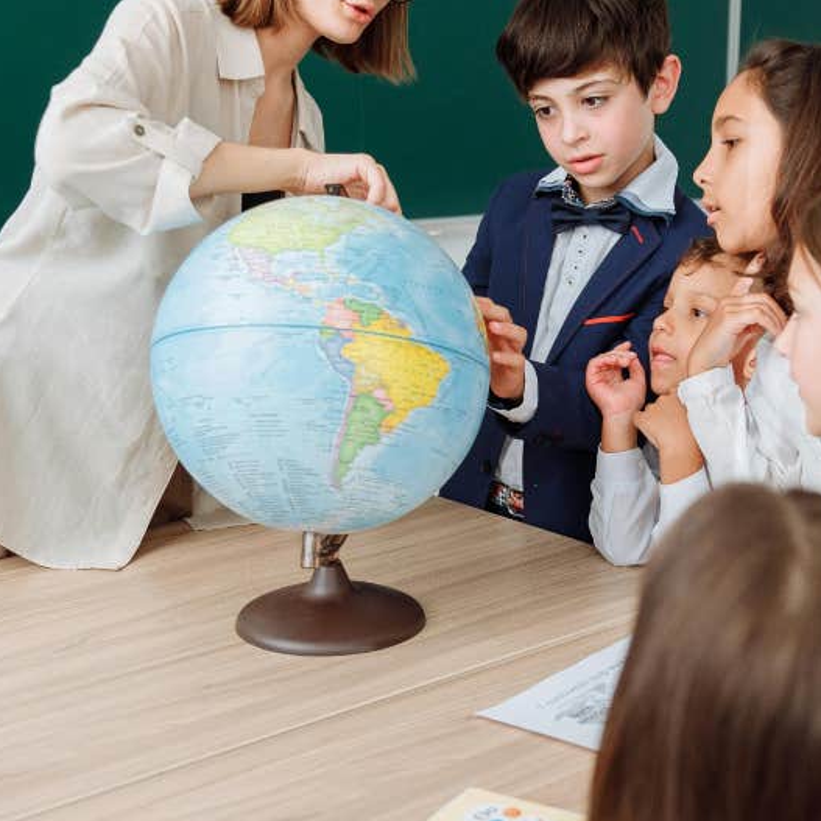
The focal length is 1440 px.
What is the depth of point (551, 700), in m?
1.349
